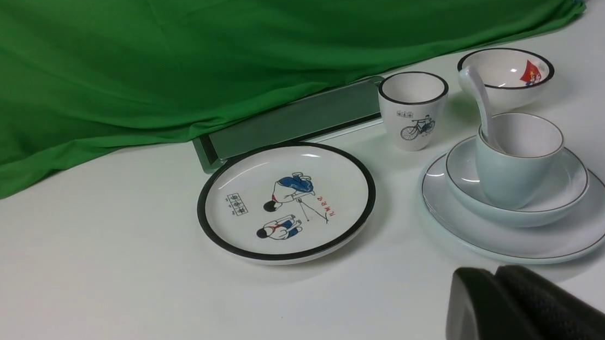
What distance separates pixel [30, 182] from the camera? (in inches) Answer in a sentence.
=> The camera is separated from pixel [30, 182] by 24.2 in.
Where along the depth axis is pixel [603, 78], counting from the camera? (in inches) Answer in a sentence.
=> Pixel [603, 78] lies at roughly 27.1 in from the camera.
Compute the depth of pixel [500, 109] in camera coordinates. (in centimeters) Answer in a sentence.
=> Along the camera's viewing axis, pixel [500, 109] is 62.5 cm out.
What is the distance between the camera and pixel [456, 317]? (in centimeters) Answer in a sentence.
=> The depth of pixel [456, 317] is 11.3 cm.
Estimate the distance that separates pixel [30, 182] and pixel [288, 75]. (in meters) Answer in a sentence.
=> The distance from pixel [30, 182] to pixel [288, 75] is 0.365 m.
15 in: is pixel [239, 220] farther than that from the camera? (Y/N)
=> Y
